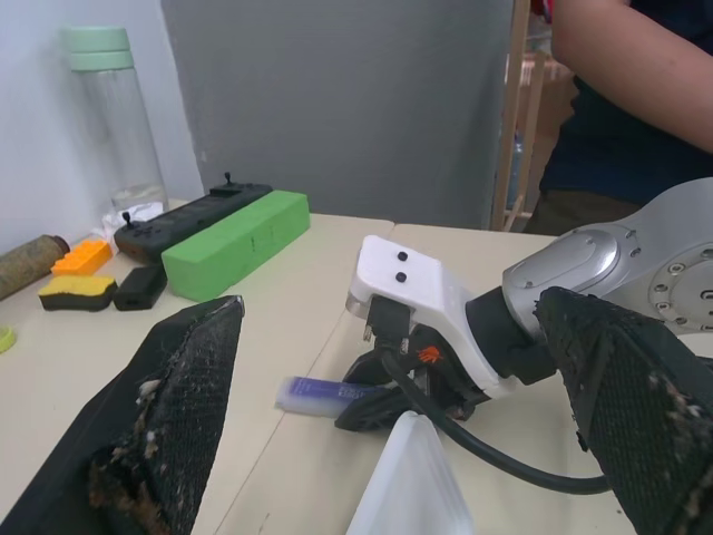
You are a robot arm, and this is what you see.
How much distance separates the camera from point (674, 396) in inches?
2.4 inches.
What distance separates the purple marker at (315, 392) from the camera in inches?
12.4 inches.
What is the depth value of point (663, 215) in inches?
7.8 inches.
Along the viewing direction, how far away is point (599, 39) in inches?
20.0 inches.
If you measured from the camera, would point (333, 395) or point (458, 428) be closer?
Point (458, 428).
